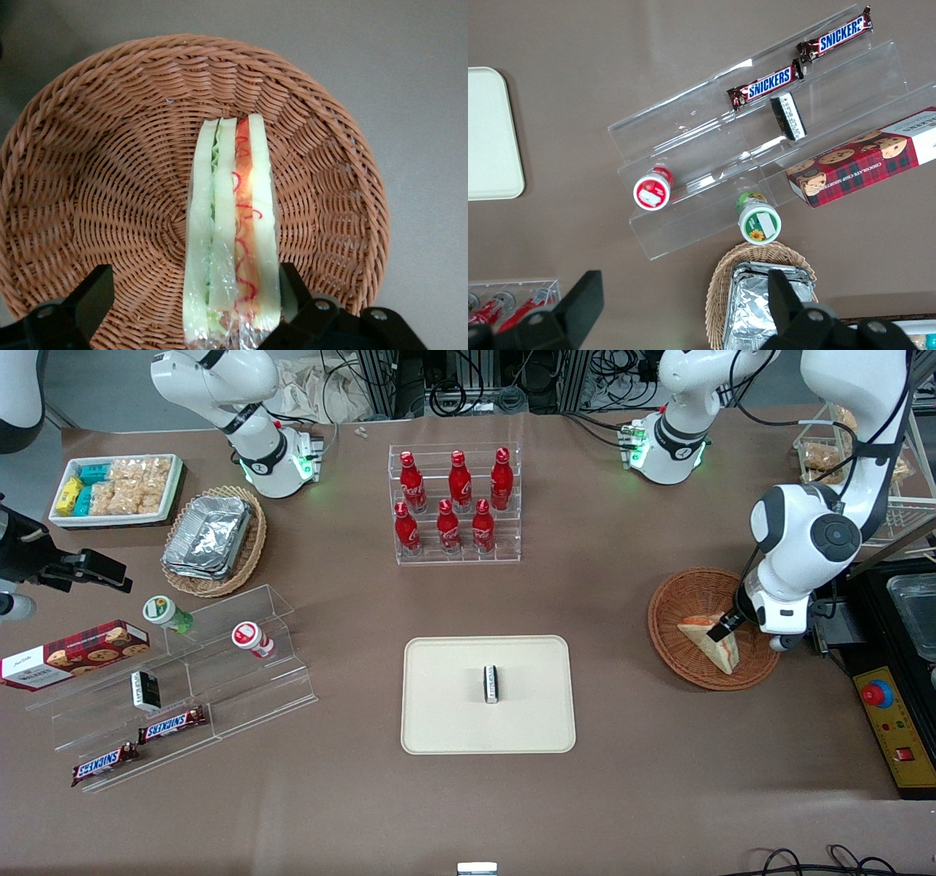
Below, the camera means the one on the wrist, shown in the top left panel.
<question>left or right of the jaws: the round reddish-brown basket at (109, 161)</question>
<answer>Left</answer>
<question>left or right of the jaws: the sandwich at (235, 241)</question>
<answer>Right</answer>
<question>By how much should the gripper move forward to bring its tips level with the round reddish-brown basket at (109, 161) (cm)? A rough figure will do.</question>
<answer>About 9 centimetres</answer>
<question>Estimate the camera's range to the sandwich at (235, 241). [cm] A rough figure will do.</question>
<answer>About 15 centimetres</answer>
